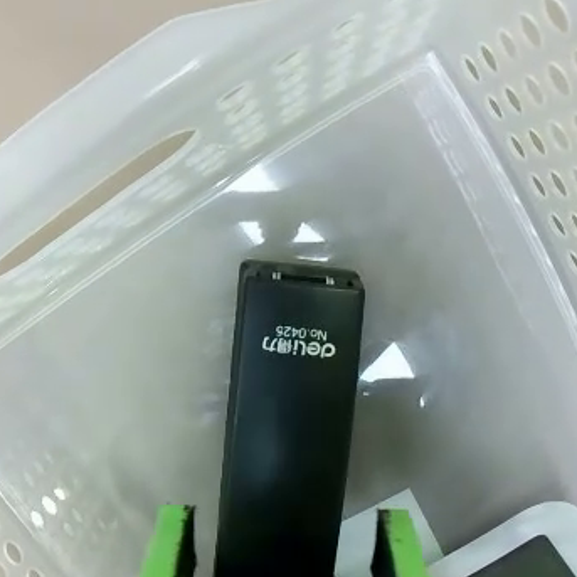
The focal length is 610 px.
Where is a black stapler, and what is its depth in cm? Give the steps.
Pixel: (280, 476)
Edges: (221, 487), (344, 498)
Size in pixels = sqrt((344 - 221)^2 + (498 - 487)^2) = 123 px
Actual size ≈ 3.0 cm
Depth = focal length * actual size / size in pixels = 610 * 3.0 / 123 = 14.9 cm
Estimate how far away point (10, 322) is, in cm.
17.5
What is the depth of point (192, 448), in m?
0.185
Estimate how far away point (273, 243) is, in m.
0.168
